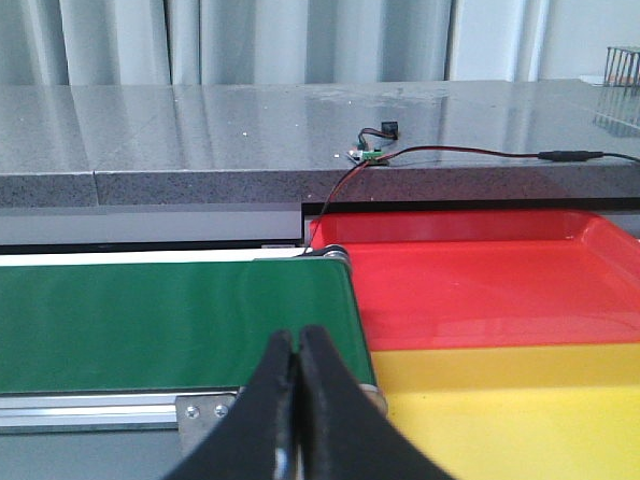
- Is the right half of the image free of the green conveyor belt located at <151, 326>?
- Yes
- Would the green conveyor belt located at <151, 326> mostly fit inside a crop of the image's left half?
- Yes
